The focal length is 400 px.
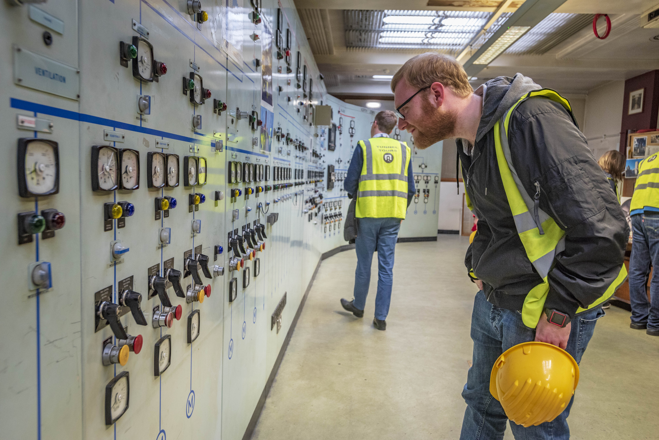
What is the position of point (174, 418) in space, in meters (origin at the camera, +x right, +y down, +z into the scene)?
(-0.49, 0.63, 1.29)

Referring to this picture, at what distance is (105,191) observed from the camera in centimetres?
86

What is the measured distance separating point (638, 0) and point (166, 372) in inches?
233

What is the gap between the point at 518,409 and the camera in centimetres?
120

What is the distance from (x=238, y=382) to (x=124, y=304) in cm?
116

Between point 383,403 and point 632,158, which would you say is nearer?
point 383,403

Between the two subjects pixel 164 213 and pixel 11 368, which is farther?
pixel 164 213

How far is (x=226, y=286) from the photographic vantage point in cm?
175

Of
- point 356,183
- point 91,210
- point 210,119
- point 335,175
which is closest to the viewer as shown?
point 91,210

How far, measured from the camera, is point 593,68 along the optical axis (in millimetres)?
7172

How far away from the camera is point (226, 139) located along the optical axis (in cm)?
166

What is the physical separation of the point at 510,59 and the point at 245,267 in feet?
23.6

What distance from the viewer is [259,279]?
2361 millimetres

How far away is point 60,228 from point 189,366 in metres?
0.82

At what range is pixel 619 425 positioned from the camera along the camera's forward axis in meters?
2.27

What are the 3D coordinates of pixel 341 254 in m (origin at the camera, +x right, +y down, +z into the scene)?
(0.22, 0.63, 7.36)

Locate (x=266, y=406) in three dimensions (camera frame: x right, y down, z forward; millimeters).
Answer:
(-379, 1119, 2426)

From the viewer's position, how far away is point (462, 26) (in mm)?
5871

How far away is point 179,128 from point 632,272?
4.48 m

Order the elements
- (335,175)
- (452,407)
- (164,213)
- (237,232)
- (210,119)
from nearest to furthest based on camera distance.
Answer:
(164,213), (210,119), (237,232), (452,407), (335,175)

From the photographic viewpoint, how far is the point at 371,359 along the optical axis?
3070mm

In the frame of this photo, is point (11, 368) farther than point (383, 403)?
No

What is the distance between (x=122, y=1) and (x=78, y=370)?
0.80m
